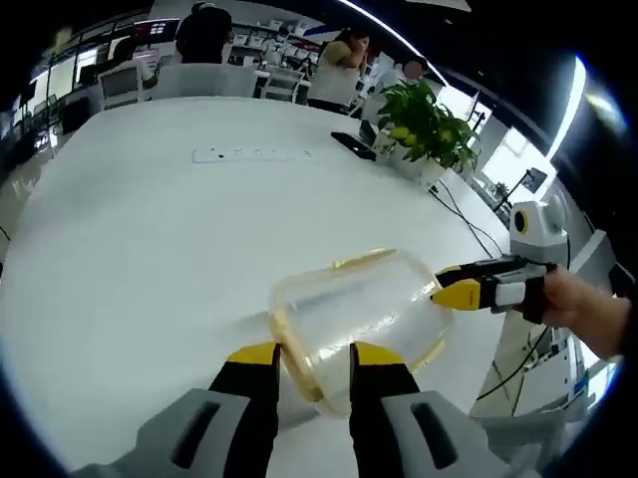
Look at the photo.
Measured from the camera, point (479, 290) is 14.2 centimetres away.
From the viewpoint of this photo, point (147, 330) is 13.5 centimetres away.
From the camera's viewpoint, the farther of point (180, 91) and point (417, 324) is point (180, 91).
